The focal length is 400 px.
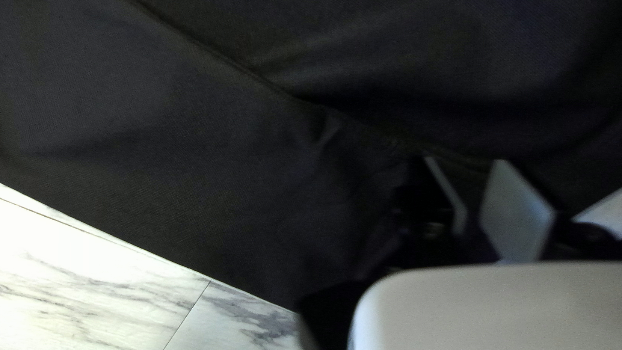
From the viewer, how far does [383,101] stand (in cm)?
15.2

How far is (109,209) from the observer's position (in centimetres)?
18.7

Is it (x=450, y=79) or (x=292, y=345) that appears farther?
(x=292, y=345)

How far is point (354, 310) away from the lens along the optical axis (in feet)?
0.301

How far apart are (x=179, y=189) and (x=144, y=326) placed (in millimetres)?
136

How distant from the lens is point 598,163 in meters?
0.165

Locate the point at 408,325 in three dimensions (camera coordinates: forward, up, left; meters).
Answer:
(0.069, -0.026, -0.017)

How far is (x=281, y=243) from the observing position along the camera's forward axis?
20.1cm

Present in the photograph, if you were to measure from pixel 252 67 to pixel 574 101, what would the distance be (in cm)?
11.9

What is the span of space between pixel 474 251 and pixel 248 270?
0.381 feet

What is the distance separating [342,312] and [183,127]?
102 mm

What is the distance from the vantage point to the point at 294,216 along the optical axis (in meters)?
0.190

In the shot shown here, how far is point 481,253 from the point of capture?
0.654 feet

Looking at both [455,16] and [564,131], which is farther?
[564,131]

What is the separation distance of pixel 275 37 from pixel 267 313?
17.2 centimetres

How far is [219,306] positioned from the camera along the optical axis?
244 mm

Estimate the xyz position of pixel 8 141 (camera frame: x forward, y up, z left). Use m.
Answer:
(0.169, 0.015, 0.132)

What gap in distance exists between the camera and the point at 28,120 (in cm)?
16.3

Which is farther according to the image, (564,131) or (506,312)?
(564,131)

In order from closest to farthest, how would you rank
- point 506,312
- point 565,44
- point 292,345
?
point 506,312 < point 565,44 < point 292,345

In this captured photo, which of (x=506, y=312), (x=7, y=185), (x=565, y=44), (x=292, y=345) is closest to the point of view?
(x=506, y=312)

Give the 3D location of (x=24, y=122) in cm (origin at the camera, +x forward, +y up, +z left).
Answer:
(16.3, 2.2, 12.1)

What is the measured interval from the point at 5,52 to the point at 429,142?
0.169 meters
